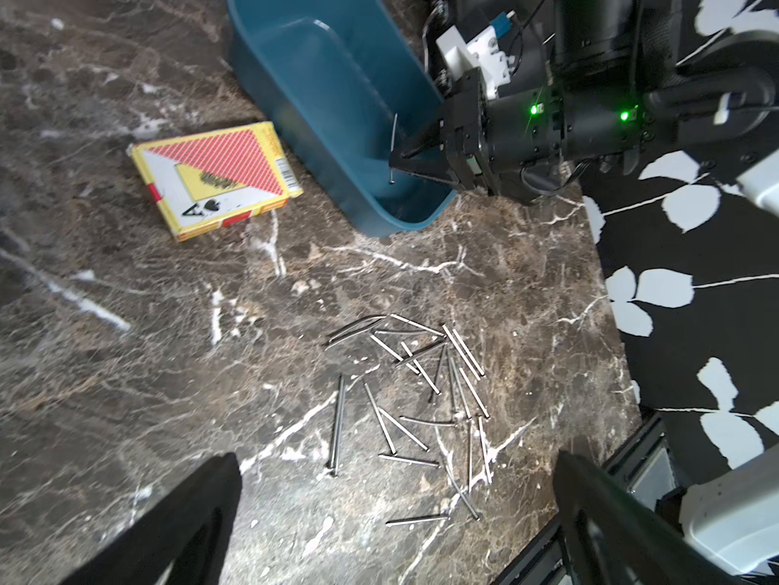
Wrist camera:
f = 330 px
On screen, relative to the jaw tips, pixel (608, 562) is lower.
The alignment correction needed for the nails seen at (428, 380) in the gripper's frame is 1.3 in to the right and 6.3 in down.
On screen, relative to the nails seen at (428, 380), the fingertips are lower.
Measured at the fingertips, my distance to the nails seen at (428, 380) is 10.5 in.
